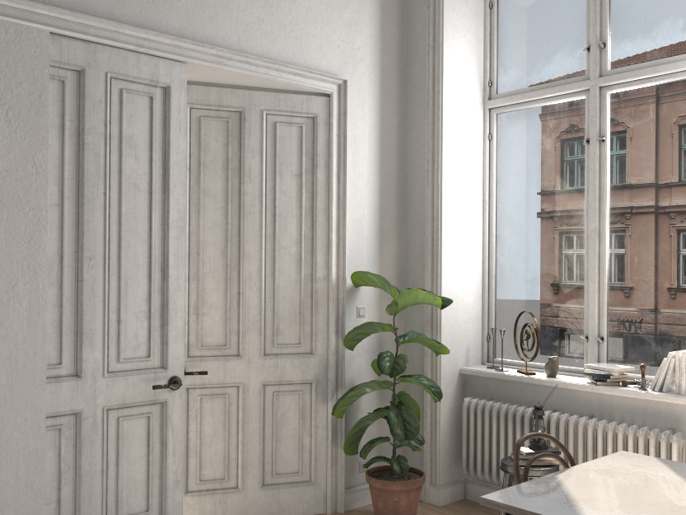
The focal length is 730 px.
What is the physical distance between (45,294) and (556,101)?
348 cm

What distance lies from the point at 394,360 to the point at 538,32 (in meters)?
2.52

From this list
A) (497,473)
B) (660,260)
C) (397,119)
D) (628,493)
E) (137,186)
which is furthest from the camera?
(397,119)

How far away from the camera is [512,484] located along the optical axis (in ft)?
15.6

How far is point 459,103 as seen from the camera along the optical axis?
17.2 feet

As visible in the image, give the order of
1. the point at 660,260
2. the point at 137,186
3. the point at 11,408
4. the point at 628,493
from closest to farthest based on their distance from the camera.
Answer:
the point at 628,493 < the point at 11,408 < the point at 137,186 < the point at 660,260

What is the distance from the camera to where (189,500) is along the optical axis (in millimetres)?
4589

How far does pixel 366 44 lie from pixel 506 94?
1083mm

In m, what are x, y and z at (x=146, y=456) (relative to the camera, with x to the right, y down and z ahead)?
(-1.09, 1.10, 4.05)

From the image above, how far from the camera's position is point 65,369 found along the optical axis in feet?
12.3

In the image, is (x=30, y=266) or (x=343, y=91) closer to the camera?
(x=30, y=266)

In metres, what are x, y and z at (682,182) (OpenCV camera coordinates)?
(2.04, -0.45, 4.38)

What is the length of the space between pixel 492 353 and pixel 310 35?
2.59 meters

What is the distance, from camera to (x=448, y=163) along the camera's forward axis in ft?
16.9

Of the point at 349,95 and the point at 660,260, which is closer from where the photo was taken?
the point at 660,260

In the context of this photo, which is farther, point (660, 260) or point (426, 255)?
point (426, 255)

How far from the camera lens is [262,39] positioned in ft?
14.9

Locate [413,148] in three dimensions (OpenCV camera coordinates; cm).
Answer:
(51, -79, 533)

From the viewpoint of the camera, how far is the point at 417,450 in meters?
4.91

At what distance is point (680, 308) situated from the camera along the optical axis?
4.37 meters

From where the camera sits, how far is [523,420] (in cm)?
475

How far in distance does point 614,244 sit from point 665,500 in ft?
7.46

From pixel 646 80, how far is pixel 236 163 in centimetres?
262
